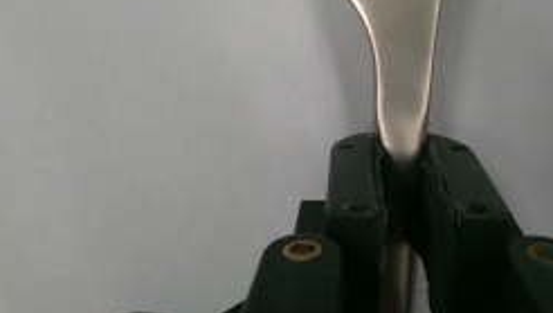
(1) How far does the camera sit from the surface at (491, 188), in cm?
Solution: Roughly 7.5 cm.
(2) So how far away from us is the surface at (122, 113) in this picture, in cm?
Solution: Roughly 11.9 cm.
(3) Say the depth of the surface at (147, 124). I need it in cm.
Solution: Roughly 11.9 cm.
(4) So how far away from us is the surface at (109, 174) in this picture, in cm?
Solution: Roughly 12.2 cm.
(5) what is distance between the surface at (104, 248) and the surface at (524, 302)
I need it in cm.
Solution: Roughly 9.7 cm.
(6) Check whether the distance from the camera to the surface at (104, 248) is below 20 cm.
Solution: Yes.
